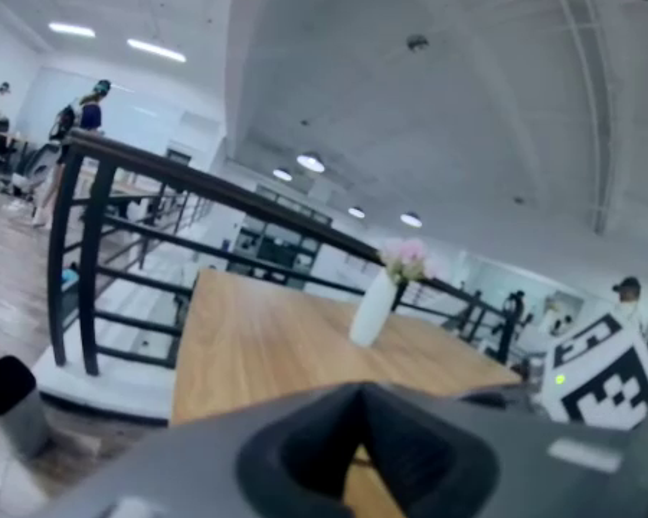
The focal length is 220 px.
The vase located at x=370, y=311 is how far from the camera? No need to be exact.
Looks like 51 cm.
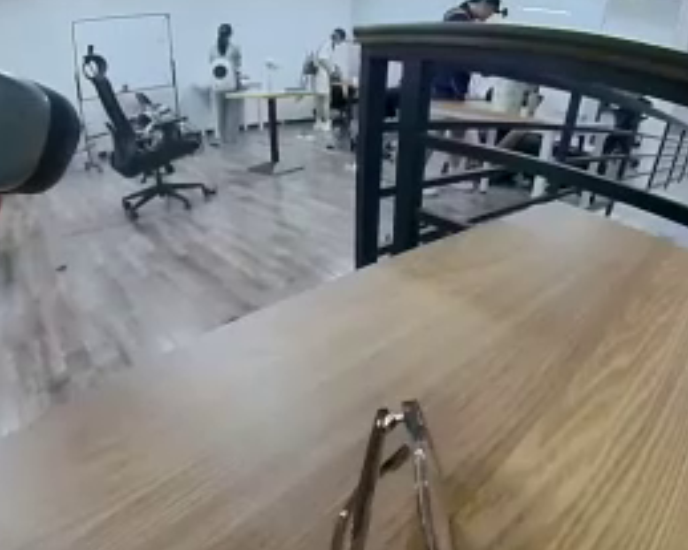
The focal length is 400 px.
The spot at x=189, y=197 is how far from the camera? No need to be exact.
Looks like 320 cm.
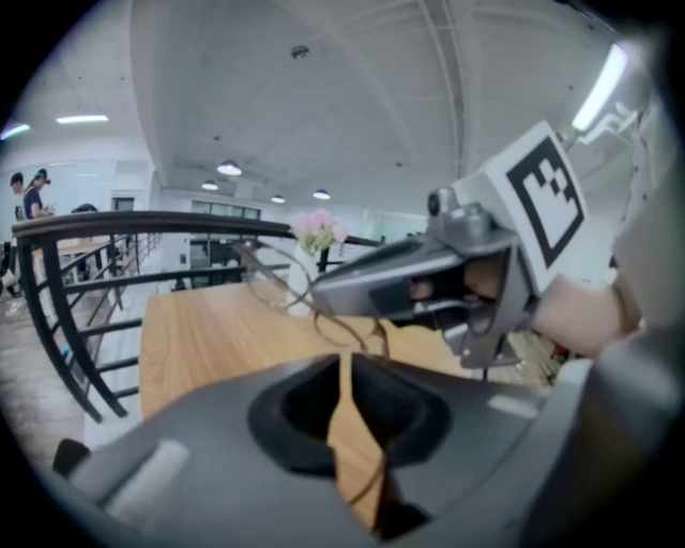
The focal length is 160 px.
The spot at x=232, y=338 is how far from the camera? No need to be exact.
Looks like 29 cm.
